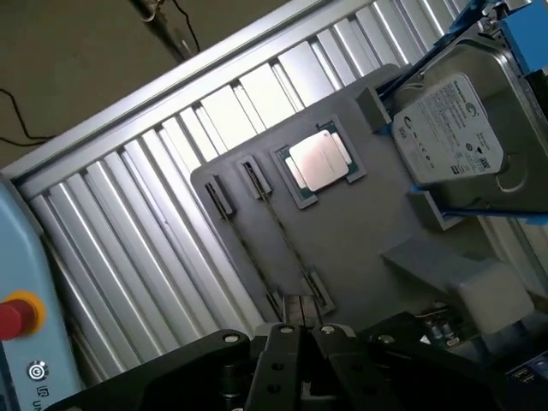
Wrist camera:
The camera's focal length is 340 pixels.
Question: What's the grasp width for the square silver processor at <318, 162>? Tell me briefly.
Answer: Roughly 1.9 inches.

